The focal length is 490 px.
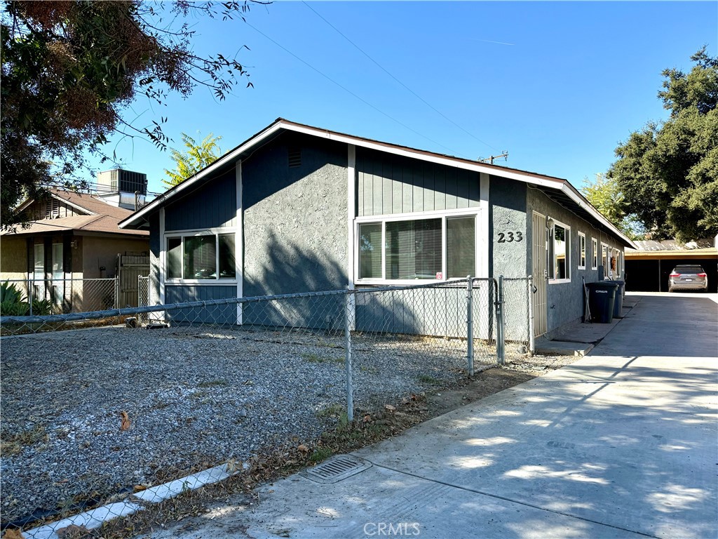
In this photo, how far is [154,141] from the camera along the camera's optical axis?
6.31 meters

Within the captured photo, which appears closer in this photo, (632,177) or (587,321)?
(587,321)

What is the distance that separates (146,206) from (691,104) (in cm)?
3089

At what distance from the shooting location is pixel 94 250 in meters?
17.2

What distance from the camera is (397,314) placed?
995 centimetres

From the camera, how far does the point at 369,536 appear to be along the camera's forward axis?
2775 mm

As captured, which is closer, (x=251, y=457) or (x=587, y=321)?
(x=251, y=457)

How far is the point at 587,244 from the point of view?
50.5ft

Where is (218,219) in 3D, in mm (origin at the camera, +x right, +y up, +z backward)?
(-3602, 1284, -12555)

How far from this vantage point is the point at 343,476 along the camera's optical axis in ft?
11.9

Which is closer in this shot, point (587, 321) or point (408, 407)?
point (408, 407)

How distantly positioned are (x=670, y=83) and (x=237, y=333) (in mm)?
31486

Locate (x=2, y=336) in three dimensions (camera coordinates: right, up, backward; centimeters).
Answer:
(-800, -150, -1100)

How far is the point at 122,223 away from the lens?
13.6 meters

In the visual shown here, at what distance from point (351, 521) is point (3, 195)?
282 inches

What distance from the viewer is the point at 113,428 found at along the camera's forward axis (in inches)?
167

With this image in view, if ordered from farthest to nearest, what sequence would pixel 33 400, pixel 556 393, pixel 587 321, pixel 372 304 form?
1. pixel 587 321
2. pixel 372 304
3. pixel 556 393
4. pixel 33 400

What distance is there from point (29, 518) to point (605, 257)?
840 inches

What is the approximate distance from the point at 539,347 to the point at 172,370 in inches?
253

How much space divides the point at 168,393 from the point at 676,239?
3418cm

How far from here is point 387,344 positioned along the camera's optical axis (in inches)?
366

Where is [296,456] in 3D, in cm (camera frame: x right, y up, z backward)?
(-50, -151, -396)

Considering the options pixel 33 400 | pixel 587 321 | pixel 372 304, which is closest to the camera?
pixel 33 400
